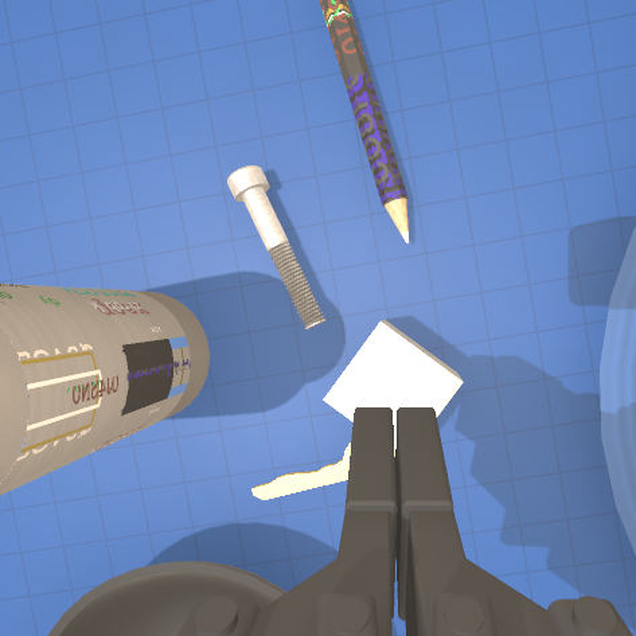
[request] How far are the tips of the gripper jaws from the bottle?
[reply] Close to 71 millimeters.
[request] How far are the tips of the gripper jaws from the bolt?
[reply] Close to 87 millimeters.
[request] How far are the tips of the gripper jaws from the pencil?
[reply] Close to 112 millimeters.
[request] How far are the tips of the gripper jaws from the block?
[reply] Close to 43 millimeters.
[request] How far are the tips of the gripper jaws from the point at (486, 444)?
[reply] Close to 73 millimeters.
